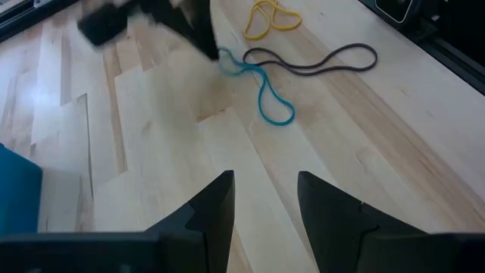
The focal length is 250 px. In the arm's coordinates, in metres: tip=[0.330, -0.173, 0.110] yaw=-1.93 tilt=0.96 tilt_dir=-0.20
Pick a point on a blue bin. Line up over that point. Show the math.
Blue bin: pixel (20, 174)
Where the gripper would land: (287, 232)
Error right in the picture ~ -0.280 m
Error up in the picture ~ 0.070 m
Picture right, in the arm's axes = (cos(yaw), sin(yaw)) = (cos(-1.93), sin(-1.93)) = (-0.352, -0.936)
Picture up, in the arm's axes = (-sin(yaw), cos(yaw)) = (0.936, -0.352)
Move = error right * picture right + error up * picture up = -0.280 * (-0.352, -0.936) + 0.070 * (0.936, -0.352) = (0.164, 0.237) m
Goal = tip + move = (0.330, -0.173) + (0.164, 0.237) = (0.494, 0.064) m
Distance to move = sqrt(0.164**2 + 0.237**2) = 0.288 m
Lined up already (within 0.02 m)? 0.288 >= 0.02, so no
